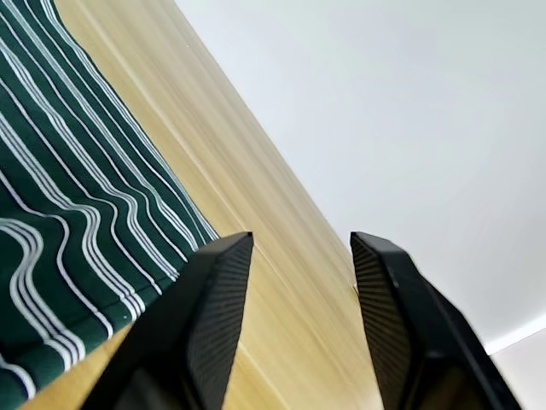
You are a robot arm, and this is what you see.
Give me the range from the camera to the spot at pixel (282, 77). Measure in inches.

22.1in

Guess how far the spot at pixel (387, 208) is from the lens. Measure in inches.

24.4in

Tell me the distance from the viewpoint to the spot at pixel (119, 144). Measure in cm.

20.3cm

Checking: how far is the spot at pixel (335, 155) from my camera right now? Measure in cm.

60.3cm

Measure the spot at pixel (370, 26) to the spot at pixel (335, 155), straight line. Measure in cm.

25.6cm

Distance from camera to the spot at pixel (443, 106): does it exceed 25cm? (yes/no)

yes

